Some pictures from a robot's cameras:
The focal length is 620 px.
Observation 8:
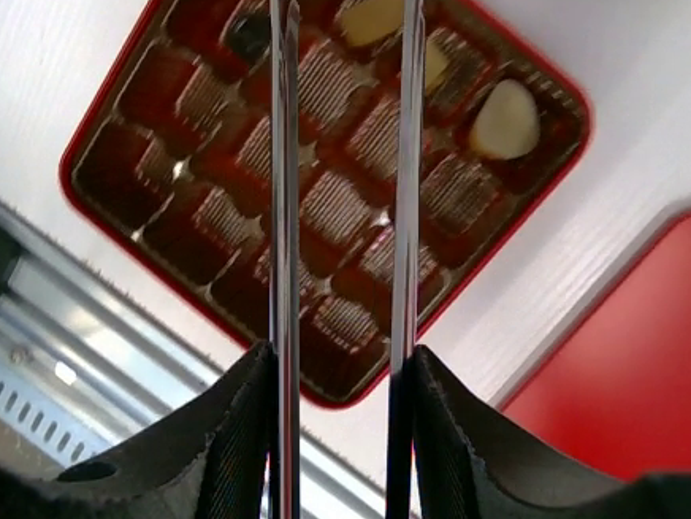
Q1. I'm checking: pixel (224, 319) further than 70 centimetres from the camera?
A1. no

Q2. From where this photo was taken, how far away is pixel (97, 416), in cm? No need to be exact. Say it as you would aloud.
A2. thirty-nine centimetres

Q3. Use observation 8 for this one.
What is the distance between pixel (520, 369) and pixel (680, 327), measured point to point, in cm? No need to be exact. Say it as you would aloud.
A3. eight centimetres

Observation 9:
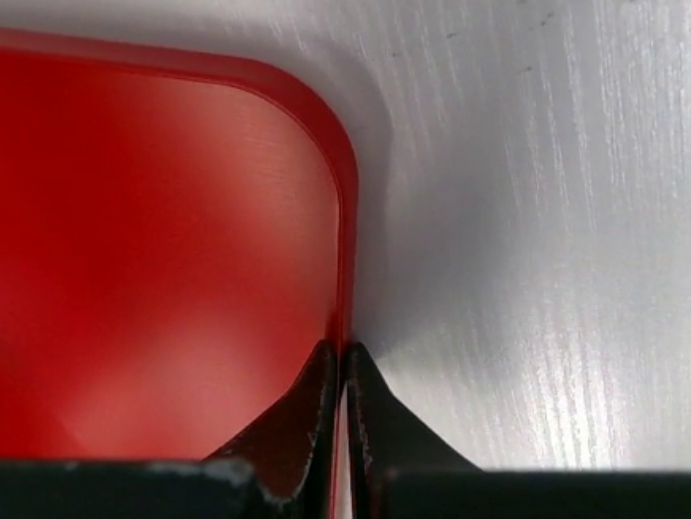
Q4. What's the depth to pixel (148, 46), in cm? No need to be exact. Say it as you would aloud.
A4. twelve centimetres

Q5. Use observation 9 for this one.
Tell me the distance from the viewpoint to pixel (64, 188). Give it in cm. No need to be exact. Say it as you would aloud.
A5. fourteen centimetres

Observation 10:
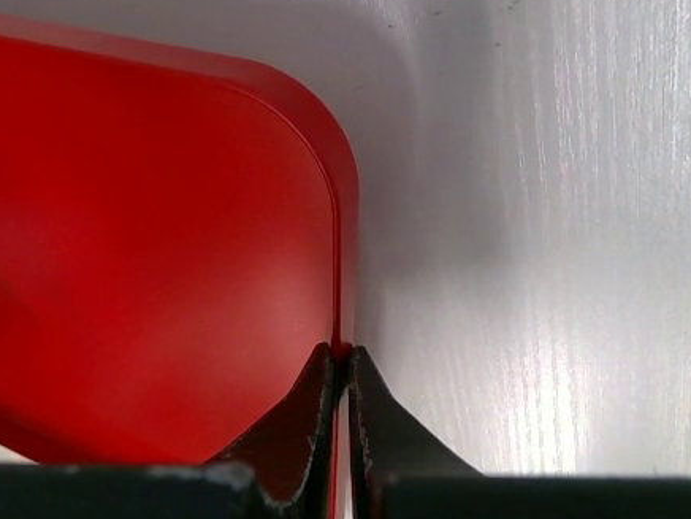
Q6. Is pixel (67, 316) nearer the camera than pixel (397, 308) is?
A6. no

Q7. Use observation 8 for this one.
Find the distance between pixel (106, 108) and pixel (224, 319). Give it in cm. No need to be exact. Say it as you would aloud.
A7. eleven centimetres

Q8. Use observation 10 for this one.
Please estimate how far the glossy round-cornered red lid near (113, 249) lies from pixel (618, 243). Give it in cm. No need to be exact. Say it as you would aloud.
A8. thirteen centimetres

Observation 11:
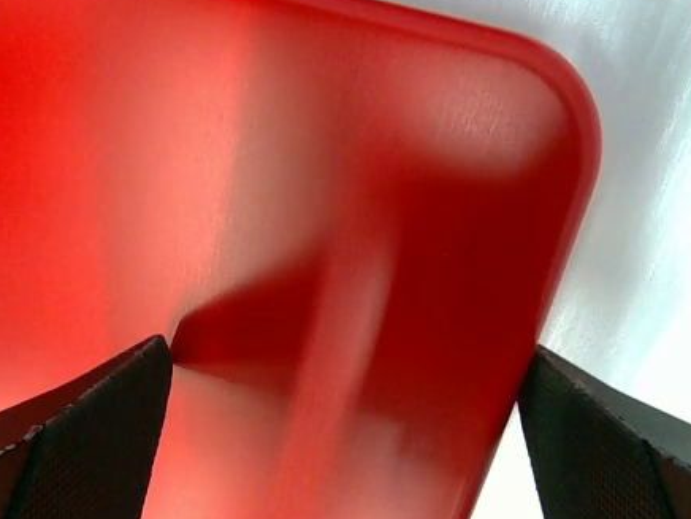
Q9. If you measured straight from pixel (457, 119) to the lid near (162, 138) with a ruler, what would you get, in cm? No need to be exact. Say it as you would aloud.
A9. six centimetres

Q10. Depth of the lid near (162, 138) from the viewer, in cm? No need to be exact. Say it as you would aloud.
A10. fourteen centimetres

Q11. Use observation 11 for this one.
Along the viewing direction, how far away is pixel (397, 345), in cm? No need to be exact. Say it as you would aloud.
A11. thirteen centimetres

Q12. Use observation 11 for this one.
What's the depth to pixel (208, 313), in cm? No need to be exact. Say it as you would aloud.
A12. fifteen centimetres

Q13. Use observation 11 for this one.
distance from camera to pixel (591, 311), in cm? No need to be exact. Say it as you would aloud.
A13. seventeen centimetres

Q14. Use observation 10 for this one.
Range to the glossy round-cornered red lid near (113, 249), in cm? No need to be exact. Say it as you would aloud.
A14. eighteen centimetres

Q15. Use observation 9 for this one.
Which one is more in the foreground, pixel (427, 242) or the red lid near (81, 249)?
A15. pixel (427, 242)

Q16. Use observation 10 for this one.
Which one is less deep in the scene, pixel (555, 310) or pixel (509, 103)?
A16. pixel (509, 103)

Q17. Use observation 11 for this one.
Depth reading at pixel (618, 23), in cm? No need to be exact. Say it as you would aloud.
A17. fifteen centimetres

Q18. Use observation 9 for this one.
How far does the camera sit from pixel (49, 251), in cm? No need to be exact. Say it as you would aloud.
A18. fifteen centimetres

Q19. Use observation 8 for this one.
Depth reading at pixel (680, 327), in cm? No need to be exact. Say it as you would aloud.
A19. thirty centimetres

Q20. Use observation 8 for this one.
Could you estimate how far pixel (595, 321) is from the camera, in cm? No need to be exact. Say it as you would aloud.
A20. thirty-one centimetres

